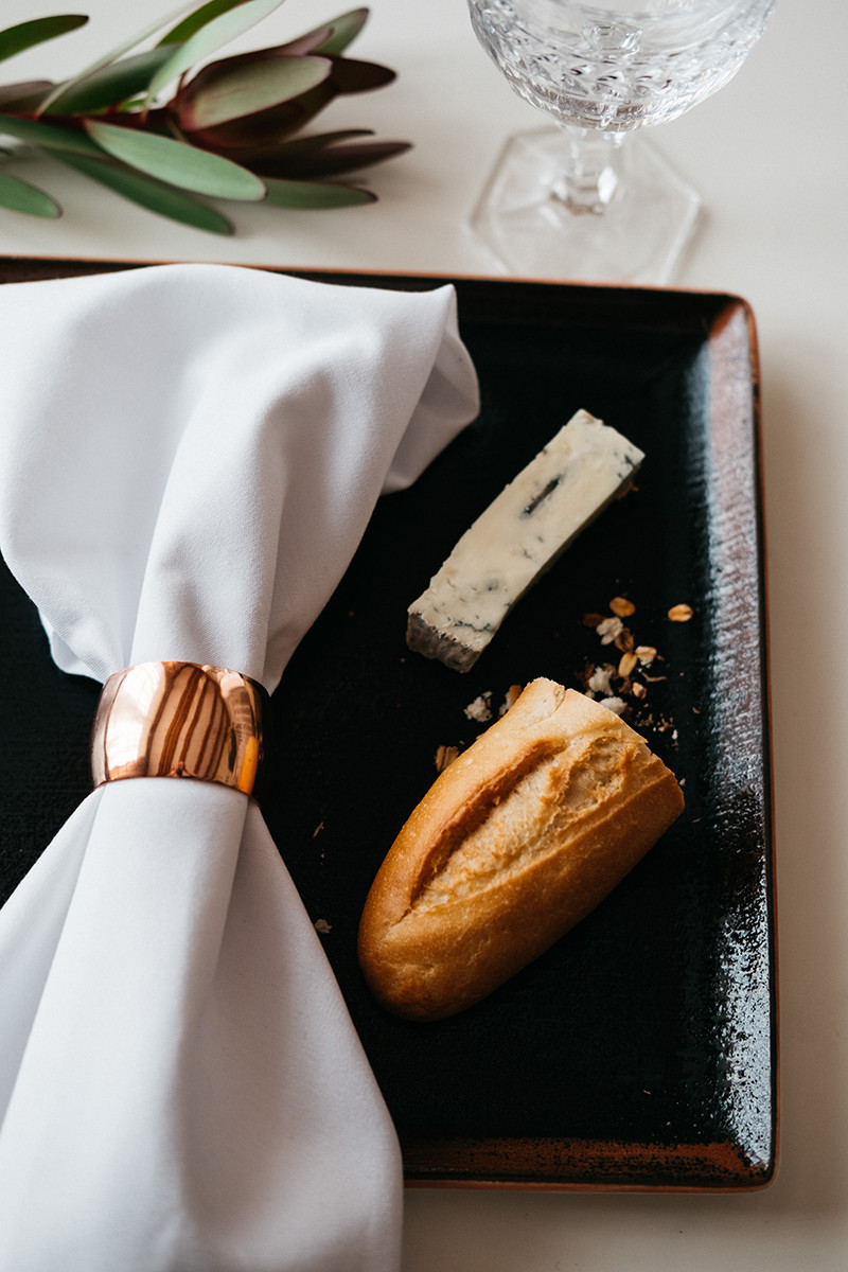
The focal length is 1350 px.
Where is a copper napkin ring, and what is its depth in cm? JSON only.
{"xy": [179, 725], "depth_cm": 31.0}
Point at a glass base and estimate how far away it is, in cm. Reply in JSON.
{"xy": [584, 231], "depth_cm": 43.8}
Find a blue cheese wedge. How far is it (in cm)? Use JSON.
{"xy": [518, 539], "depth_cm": 36.7}
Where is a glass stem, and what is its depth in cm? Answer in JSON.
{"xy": [588, 170], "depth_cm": 43.9}
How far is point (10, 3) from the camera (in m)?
0.45
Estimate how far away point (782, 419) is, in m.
0.41
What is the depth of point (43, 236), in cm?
42.2
